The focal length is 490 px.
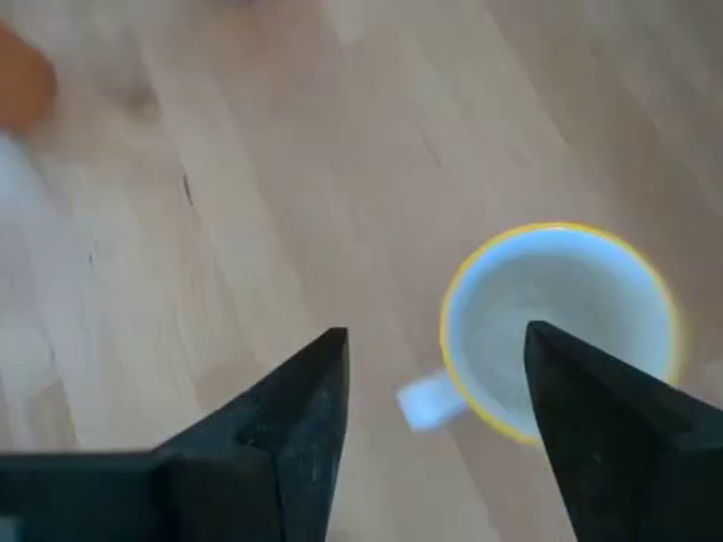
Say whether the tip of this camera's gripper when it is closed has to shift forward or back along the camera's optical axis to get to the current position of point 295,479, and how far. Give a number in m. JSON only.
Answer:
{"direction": "back", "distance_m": 0.039}

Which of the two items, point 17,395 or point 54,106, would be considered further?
point 54,106

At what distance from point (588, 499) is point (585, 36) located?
1.022 ft

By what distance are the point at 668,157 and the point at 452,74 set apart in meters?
0.142

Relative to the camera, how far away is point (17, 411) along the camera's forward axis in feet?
1.159

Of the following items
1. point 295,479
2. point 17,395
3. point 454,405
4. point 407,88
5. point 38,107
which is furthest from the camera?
point 38,107

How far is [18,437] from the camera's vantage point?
1.145ft

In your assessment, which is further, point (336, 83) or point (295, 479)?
point (336, 83)

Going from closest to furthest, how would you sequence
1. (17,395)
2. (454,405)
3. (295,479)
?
(295,479) < (454,405) < (17,395)

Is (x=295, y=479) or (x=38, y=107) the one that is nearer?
(x=295, y=479)

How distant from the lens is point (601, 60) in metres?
0.298

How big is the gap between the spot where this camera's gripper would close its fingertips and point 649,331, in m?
0.120

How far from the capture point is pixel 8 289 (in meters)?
0.376

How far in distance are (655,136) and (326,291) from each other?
22.0 cm

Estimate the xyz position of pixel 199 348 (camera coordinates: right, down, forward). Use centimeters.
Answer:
(-10.6, 5.1, 32.8)

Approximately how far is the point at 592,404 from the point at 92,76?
44.2 cm

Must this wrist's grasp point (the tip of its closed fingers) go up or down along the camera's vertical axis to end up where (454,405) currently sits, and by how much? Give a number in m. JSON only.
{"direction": "down", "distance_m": 0.059}

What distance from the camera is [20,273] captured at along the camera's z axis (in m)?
0.376

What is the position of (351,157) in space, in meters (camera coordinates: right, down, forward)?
(-0.006, -0.075, 0.327)

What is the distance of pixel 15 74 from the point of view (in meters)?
0.366

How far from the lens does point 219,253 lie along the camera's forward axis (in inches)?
13.29

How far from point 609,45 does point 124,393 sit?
38.7 cm

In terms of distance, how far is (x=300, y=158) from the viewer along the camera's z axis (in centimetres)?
33.6

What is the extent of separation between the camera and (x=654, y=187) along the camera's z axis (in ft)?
0.907

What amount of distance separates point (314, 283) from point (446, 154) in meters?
0.118

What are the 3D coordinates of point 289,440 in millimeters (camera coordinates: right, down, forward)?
(-9, 22, 65)

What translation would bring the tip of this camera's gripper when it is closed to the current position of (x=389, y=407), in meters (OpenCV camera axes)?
(0.001, 0.062, 0.182)
